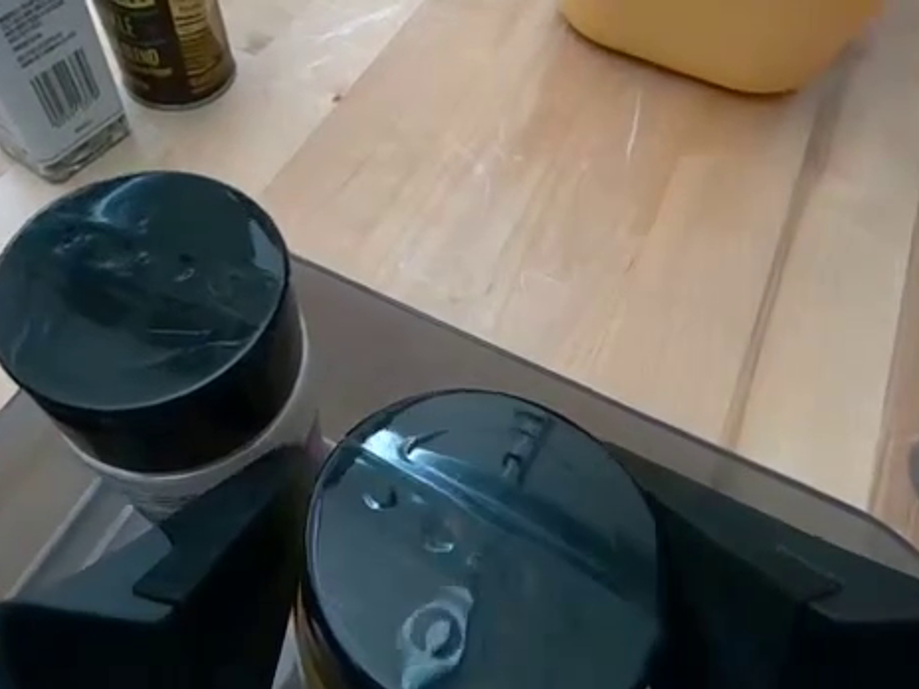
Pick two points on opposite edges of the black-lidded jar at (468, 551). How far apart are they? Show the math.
Physical size ≈ 4.3 cm
Edges: (307, 551), (656, 551)
Size in the image = 656 − 307 = 349 px
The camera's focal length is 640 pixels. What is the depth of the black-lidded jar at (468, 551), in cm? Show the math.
Depth = focal length × physical size ÷ size in the image = 640 × 4.3 ÷ 349 = 7.9 cm
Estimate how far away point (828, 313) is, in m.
0.23
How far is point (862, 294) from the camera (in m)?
0.24
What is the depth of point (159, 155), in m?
0.26
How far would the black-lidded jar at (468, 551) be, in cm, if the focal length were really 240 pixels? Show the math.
Depth = focal length × physical size ÷ size in the image = 240 × 4.3 ÷ 349 = 3.0 cm
